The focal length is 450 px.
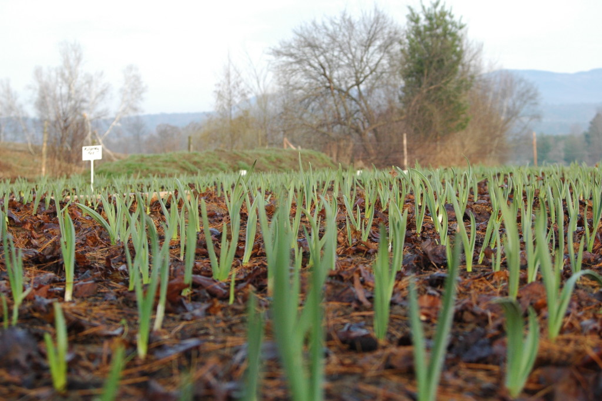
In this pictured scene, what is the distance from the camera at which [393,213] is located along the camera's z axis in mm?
1521

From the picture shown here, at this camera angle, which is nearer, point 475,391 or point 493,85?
point 475,391

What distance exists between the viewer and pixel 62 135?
929cm

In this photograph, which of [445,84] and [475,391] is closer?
[475,391]

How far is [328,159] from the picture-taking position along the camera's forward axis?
1490 centimetres

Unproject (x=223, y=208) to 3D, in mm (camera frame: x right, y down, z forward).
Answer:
(-520, 55, 3016)

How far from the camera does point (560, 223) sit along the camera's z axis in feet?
4.94

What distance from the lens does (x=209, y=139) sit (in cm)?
2112

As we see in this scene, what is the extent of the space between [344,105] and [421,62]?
3980mm

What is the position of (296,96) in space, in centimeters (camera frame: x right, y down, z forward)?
(-23, -468, 2027)

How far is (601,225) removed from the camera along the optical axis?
2.08m

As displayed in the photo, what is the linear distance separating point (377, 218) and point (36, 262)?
153 cm

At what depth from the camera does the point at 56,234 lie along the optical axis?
2225 mm

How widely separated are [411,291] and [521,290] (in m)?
0.66

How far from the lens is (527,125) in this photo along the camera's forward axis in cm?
3697

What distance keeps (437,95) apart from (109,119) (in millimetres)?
26562

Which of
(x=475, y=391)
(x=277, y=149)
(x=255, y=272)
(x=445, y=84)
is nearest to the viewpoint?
(x=475, y=391)

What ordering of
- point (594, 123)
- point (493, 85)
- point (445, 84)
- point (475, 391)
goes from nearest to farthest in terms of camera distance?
point (475, 391)
point (445, 84)
point (493, 85)
point (594, 123)

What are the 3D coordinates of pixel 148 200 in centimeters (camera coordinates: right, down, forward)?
(-94, 0, 276)

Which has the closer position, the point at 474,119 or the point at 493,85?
the point at 474,119

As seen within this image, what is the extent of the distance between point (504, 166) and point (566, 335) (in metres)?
6.08

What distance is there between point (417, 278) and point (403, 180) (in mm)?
1108

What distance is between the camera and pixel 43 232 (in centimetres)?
239
